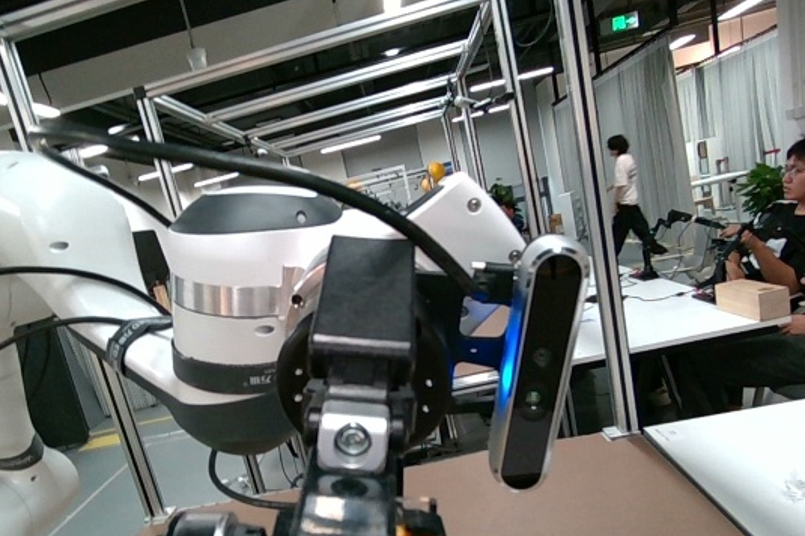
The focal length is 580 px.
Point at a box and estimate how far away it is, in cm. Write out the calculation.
Pixel: (751, 298)
Opposite edges: (716, 300), (789, 300)
Size in the image = 789 - 716 = 73 px
Physical size ≈ 25.0 cm
Depth = focal length × physical size / size in the image = 580 × 25.0 / 73 = 198.6 cm
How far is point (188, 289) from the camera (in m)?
0.292
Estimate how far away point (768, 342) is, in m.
2.120
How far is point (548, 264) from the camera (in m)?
0.204
